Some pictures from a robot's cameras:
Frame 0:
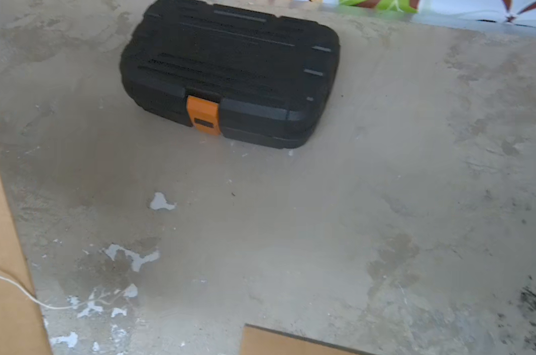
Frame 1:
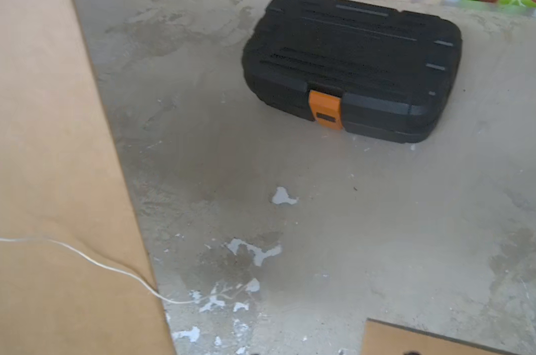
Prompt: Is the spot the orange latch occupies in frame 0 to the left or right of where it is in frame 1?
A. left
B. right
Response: A. left

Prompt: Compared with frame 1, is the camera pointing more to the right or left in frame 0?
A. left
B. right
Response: B. right

